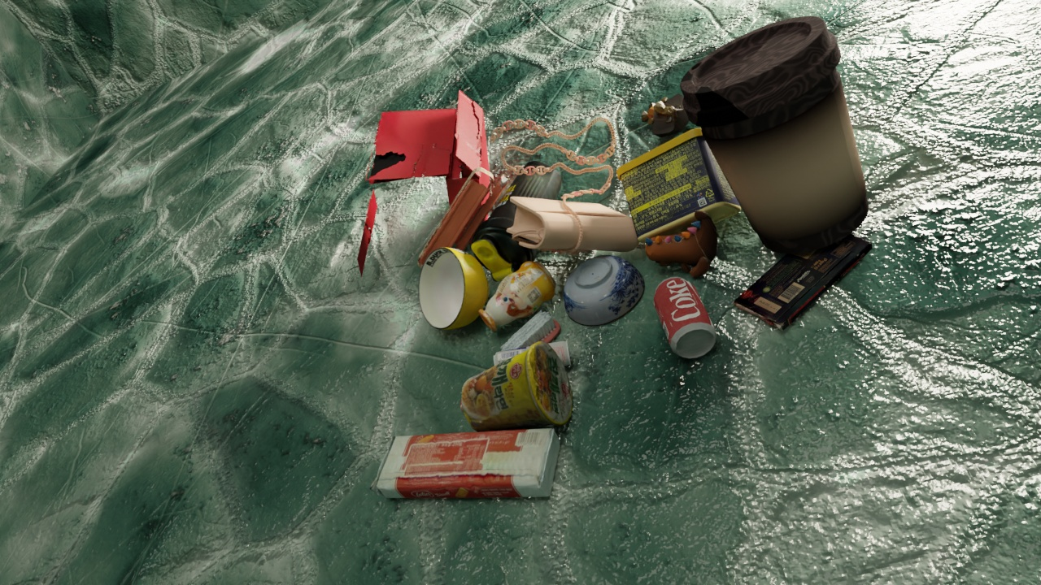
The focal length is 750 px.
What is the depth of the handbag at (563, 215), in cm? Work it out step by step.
Edges: (506, 230), (635, 230)
Actual span ≈ 17.1 cm
Apparent span = 635 - 506 = 129 px
Distance from the camera = focal length × actual span / apparent span = 750 × 17.1 / 129 = 99.4 cm
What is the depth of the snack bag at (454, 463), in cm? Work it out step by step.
Edges: (382, 464), (556, 464)
Actual span ≈ 20.3 cm
Apparent span = 556 - 382 = 174 px
Distance from the camera = focal length × actual span / apparent span = 750 × 20.3 / 174 = 87.5 cm
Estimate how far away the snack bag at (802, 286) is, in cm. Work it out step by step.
Edges: (758, 317), (851, 234)
Actual span ≈ 14.4 cm
Apparent span = √((851 - 758)² + (317 - 234)²) = 125 px
Distance from the camera = focal length × actual span / apparent span = 750 × 14.4 / 125 = 86.4 cm
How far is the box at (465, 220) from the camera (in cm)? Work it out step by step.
Edges: (476, 179), (420, 266)
Actual span ≈ 15.7 cm
Apparent span = √((476 - 420)² + (266 - 179)²) = 103 px
Distance from the camera = focal length × actual span / apparent span = 750 × 15.7 / 103 = 114.3 cm
